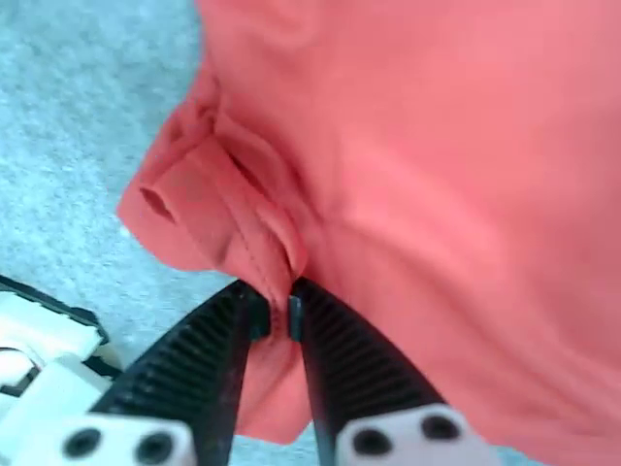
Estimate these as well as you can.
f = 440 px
Q: How long would a straight line from the red shirt at [408, 146] to the surface at [38, 93] be? Answer in a sentence.
A: The vector from the red shirt at [408, 146] to the surface at [38, 93] has a length of 12.4 cm.
Q: Estimate the depth separation of the surface at [38, 93] relative to the red shirt at [408, 146]. Answer in a sentence.
A: Taking the red shirt at [408, 146] as the reference, the surface at [38, 93] is farther away by 2.6 cm.
Q: Can you tell how far the surface at [40, 55] is from the camera? Answer in a sentence.
A: From where the picture was taken, the surface at [40, 55] is about 14.1 cm away.
Q: Quick one: the surface at [267, 62] or the surface at [166, 94], which is farther out from the camera? Answer in a sentence.
A: Looking at the surface at [166, 94] and the surface at [267, 62], the one further back is the surface at [166, 94].
Q: The surface at [62, 365] or the surface at [338, 17]: which one is nearer the camera? Answer in a sentence.
A: Comparing the surface at [62, 365] and the surface at [338, 17], the smaller distance from the camera belongs to the surface at [338, 17].
Q: Checking: how far is the surface at [343, 215] from my camera right now? Answer in a sentence.
A: The surface at [343, 215] lies at roughly 13.9 cm from the camera.
